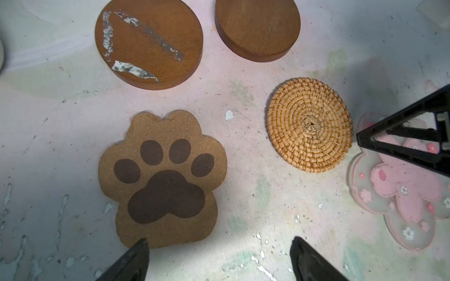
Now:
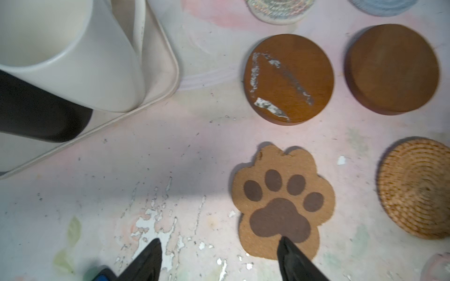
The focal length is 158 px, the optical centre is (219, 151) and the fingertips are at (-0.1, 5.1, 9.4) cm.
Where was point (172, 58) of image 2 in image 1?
out of view
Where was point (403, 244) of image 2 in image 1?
[303, 183]
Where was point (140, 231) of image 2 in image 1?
out of view
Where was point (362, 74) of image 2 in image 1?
[229, 23]
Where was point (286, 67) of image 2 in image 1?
[145, 24]
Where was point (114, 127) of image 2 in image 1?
out of view
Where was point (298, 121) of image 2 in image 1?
[169, 80]
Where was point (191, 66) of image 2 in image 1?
[27, 39]
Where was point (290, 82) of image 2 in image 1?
[153, 39]
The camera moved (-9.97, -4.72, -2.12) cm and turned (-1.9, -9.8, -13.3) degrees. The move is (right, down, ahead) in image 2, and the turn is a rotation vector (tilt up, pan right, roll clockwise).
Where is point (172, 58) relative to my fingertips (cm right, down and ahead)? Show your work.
Same point in image 1: out of view, so can't triangulate
Depth ≈ 20.2 cm
Right of the camera ≈ -6.1 cm
Down from the camera ≈ -11.2 cm
Offset = (right, down, depth) - fingertips = (-6.1, -11.2, 20.2) - (-0.1, 5.1, 9.4) = (-6.0, -16.3, 10.8) cm
If I closed now, would that point be between the fingertips? no
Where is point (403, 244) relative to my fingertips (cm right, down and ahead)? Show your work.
Same point in image 1: (303, 183)
Lens distortion: small
Without the rotation = (303, 183) rotated by (1.9, 9.8, 13.3) degrees = (330, 204)
Parallax in x = 330 - 403 = -73 px
Pixels from centre = 330 - 219 = 111 px
Depth = (focal length × move right - pixels from centre × move ahead) / parallax = (158 × (-9.97) - 111 × (-2.12)) / (-73) = (-1575.26 - (-235.32)) / (-73) = -1339.94 / (-73) = 18.4 cm
Right of the camera ≈ 21.6 cm
Down from the camera ≈ 10.0 cm
Offset = (right, down, depth) - fingertips = (21.6, 10.0, 18.4) - (-0.1, 5.1, 9.4) = (21.7, 4.9, 9.0) cm
If I closed now, would that point be between the fingertips? no
